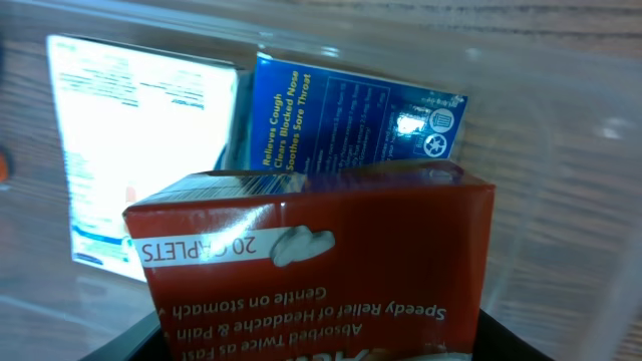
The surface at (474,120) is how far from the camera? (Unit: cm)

Looks like 15.0 centimetres.

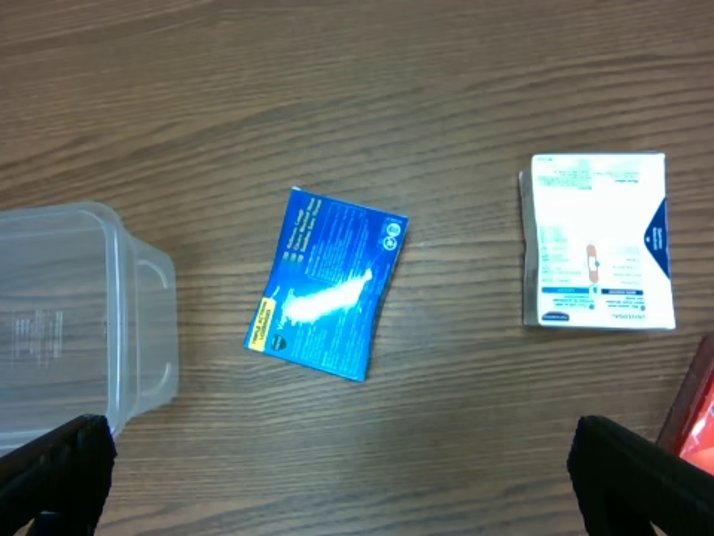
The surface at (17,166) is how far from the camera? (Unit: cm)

Looks like 37.9 centimetres.

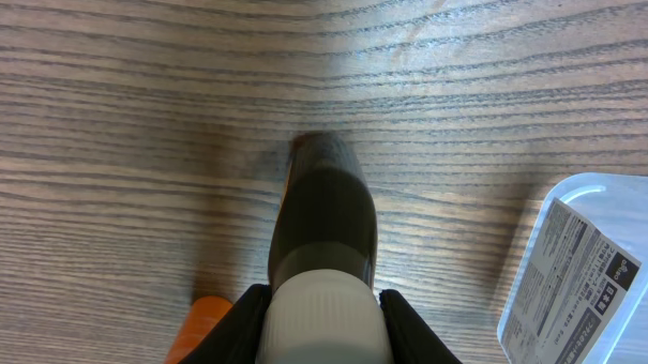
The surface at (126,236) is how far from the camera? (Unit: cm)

Looks like 18.2 centimetres.

